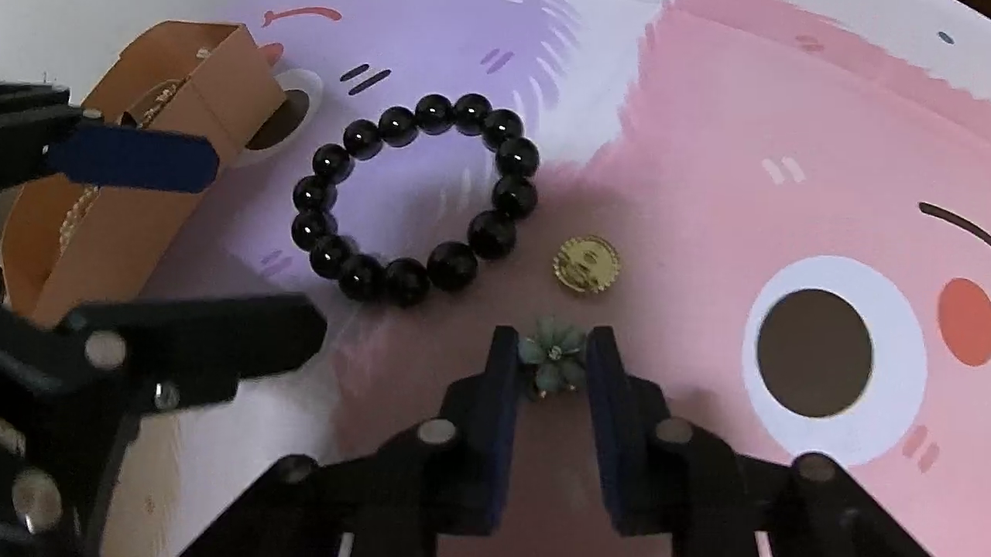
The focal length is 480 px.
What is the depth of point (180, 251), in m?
0.161
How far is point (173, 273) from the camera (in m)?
0.155
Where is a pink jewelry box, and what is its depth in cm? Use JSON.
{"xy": [162, 118], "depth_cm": 14.3}
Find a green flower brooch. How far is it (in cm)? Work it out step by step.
Location: (550, 362)
Edge pixels: (552, 320), (552, 394)
Apparent size = 394 − 320 = 74 px
Real size ≈ 2.1 cm
Depth = focal length × real size ÷ apparent size = 480 × 2.1 ÷ 74 = 13.6 cm
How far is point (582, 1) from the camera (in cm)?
22.4
